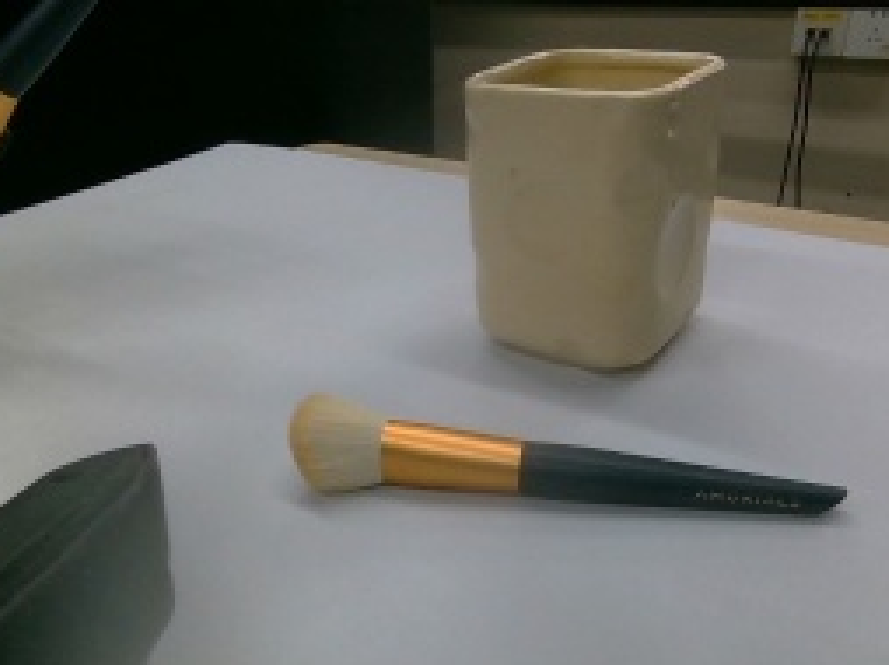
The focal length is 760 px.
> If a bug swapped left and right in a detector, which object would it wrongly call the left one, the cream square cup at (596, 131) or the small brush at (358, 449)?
the cream square cup
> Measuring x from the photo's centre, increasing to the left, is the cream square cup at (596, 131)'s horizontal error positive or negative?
negative
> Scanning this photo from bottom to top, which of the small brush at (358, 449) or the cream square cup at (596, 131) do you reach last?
the cream square cup
